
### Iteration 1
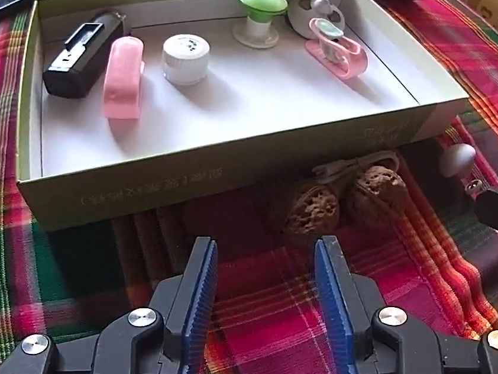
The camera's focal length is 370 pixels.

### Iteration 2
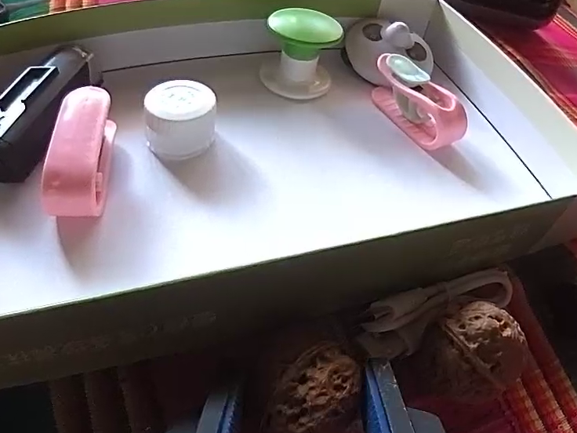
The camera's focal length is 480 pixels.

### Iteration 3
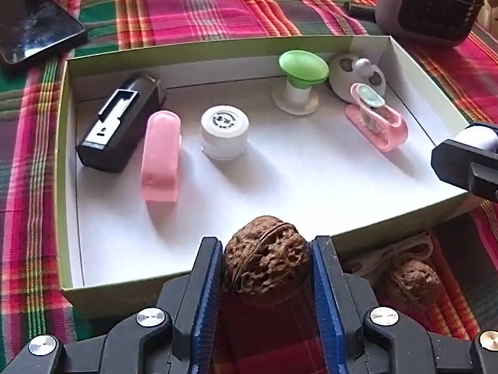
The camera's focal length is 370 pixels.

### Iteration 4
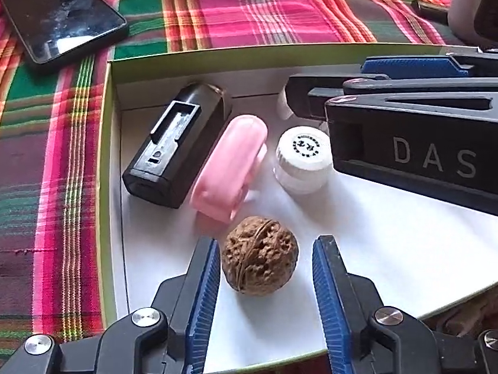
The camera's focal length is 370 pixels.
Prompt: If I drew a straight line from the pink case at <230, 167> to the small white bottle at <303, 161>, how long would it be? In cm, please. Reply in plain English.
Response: Looks like 3.3 cm.

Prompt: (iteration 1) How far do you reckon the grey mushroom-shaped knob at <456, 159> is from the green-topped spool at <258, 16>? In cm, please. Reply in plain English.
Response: Approximately 15.3 cm.

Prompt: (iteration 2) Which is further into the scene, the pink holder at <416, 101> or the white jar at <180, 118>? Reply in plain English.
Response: The pink holder is more distant.

